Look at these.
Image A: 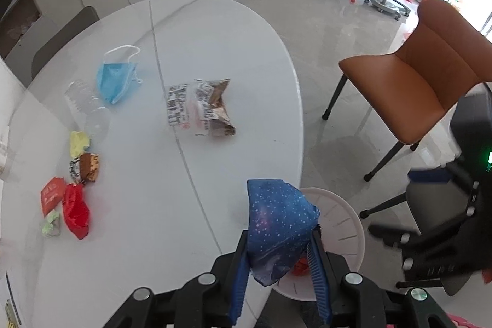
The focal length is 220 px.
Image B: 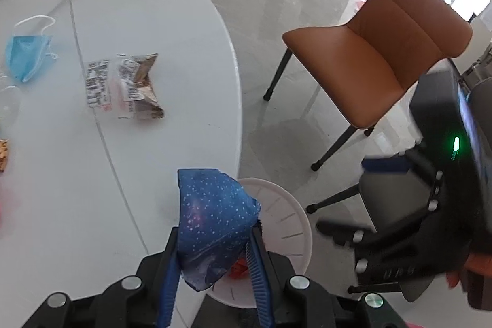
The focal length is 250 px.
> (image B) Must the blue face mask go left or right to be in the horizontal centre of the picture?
right
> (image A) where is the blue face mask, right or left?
left
